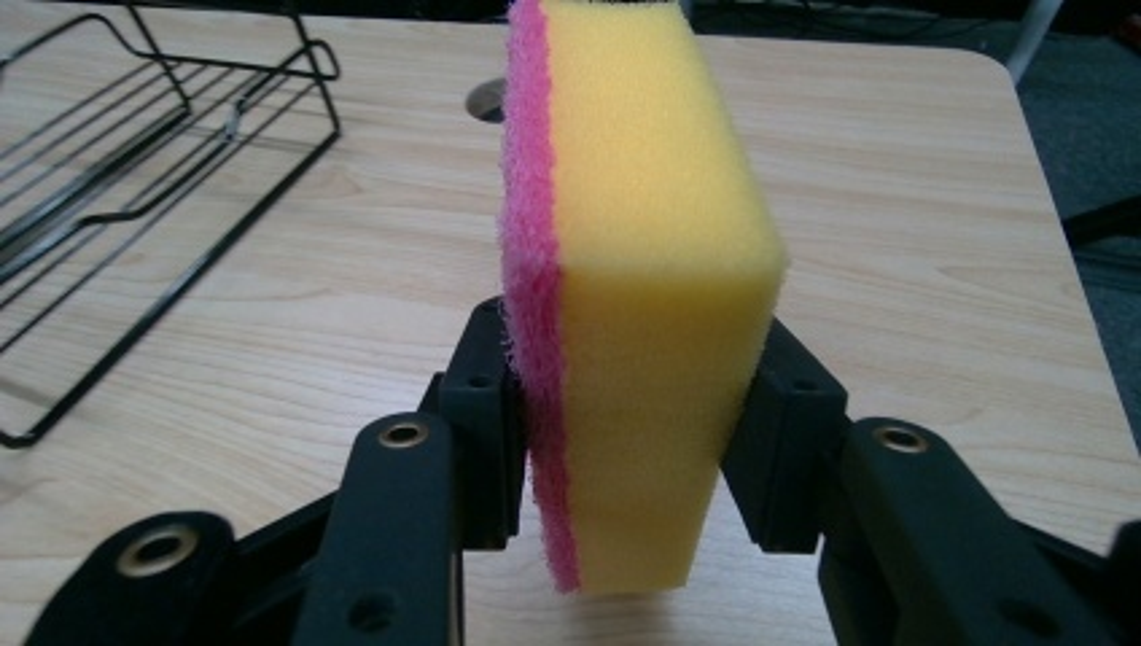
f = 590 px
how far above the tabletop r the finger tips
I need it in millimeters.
75 millimeters
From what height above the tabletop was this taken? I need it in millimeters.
167 millimeters
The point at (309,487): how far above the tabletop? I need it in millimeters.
0 millimeters
